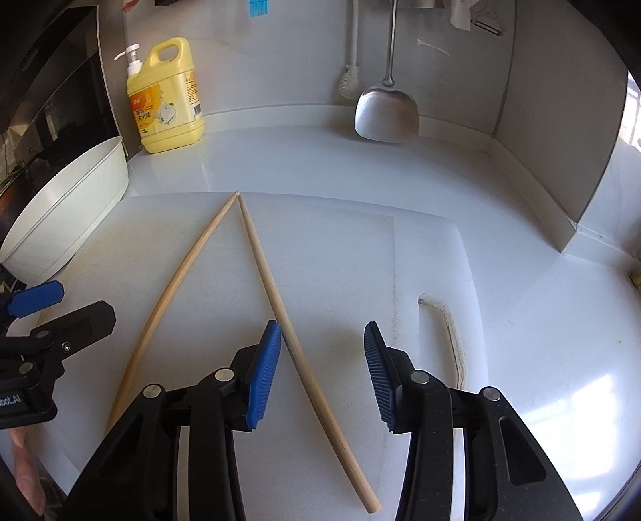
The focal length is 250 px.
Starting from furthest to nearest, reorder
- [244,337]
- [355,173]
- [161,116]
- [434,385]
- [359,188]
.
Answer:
[161,116]
[355,173]
[359,188]
[244,337]
[434,385]

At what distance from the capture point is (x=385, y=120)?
0.290 metres

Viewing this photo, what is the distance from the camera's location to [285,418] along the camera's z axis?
10.0 centimetres

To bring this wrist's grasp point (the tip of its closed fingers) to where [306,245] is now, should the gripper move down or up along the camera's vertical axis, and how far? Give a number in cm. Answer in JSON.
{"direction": "up", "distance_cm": 5.6}

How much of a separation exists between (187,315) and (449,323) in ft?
0.528

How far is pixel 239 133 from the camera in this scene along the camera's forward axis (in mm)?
364

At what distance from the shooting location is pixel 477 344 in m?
0.124

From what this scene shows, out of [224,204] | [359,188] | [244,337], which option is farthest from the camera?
[359,188]

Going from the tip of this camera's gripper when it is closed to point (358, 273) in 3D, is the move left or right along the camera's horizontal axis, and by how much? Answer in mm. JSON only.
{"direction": "right", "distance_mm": 22}

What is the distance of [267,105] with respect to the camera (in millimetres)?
362

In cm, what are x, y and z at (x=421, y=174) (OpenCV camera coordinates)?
(11.9, -11.8, 26.1)

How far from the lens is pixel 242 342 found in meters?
0.125

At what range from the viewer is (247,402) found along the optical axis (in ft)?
0.214

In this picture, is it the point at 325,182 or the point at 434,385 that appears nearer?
the point at 434,385

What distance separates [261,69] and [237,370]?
0.455 meters

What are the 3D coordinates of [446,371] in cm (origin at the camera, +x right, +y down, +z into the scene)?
(7.0, 5.4, 11.7)

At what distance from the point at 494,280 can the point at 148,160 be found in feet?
1.765

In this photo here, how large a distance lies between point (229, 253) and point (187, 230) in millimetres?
57

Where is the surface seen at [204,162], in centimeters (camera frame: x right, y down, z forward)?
(-16.5, -15.6, 29.3)

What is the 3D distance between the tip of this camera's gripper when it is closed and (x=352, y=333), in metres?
0.016

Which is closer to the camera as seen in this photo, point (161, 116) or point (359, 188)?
point (359, 188)

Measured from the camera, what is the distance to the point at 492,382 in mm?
116

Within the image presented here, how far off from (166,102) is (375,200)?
0.388m

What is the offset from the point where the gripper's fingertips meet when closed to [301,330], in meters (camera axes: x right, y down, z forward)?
(-0.012, -0.006, 0.002)

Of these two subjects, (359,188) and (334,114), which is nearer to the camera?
(359,188)

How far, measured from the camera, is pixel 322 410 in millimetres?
103

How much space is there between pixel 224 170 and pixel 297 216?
15.2 centimetres
